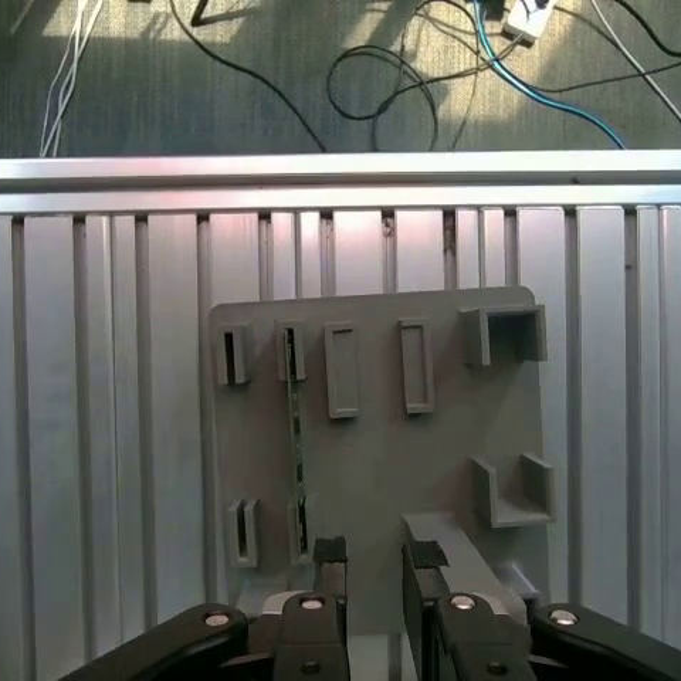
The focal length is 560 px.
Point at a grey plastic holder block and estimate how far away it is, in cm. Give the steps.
Position in the image: (416, 334)
Edge pixels: (414, 320), (420, 413)
Apparent size = sqrt((420 - 414)^2 + (413 - 320)^2) = 93 px
Physical size ≈ 5.7 cm
Depth = focal length * physical size / apparent size = 560 * 5.7 / 93 = 34.3 cm
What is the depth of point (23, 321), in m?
0.364
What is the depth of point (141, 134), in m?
1.183
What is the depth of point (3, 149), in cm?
118.4
